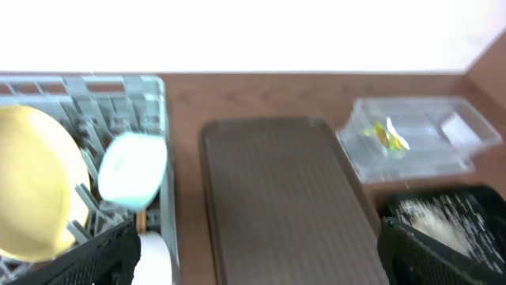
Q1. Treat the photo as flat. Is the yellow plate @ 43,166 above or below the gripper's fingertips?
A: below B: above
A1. B

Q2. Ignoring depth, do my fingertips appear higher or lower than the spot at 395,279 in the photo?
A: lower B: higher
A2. B

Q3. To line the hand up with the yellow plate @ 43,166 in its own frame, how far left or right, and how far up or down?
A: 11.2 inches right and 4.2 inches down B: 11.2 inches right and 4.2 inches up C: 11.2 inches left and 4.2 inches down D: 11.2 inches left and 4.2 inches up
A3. C

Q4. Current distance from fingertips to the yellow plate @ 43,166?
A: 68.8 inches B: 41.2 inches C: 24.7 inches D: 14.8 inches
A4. D

